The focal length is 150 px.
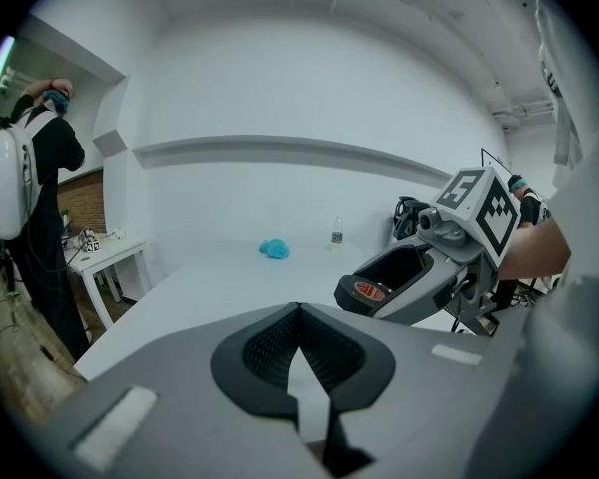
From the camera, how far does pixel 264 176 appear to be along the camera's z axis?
104.4 centimetres

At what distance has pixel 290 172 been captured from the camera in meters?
1.057

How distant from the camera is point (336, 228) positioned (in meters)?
0.886

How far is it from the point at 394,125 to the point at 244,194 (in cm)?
131.8

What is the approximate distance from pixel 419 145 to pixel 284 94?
1179 mm

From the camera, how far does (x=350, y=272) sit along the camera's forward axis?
2.200 feet

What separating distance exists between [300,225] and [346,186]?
1.578 ft

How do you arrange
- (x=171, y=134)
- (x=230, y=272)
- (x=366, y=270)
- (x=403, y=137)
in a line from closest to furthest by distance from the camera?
(x=366, y=270) → (x=230, y=272) → (x=171, y=134) → (x=403, y=137)

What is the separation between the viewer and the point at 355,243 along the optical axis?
4.114ft

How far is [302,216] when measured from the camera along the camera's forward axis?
1.146 m

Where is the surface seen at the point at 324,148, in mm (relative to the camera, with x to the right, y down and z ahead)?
(194, -697, 1039)

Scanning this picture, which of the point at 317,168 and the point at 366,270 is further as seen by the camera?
the point at 317,168

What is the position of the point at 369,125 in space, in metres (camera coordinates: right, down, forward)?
(0.526, -0.845, 0.900)

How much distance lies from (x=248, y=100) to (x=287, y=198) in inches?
30.11

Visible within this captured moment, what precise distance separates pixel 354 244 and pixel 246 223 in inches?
35.58

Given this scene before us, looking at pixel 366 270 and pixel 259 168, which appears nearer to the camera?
pixel 366 270

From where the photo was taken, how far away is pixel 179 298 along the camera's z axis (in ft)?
1.280

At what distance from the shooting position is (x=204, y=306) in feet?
1.261

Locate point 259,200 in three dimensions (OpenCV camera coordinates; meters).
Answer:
(-0.298, -0.291, 1.082)

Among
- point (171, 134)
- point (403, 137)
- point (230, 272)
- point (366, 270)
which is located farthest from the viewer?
point (403, 137)

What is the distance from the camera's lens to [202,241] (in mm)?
1113

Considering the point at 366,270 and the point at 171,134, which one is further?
the point at 171,134

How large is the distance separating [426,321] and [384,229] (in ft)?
3.420
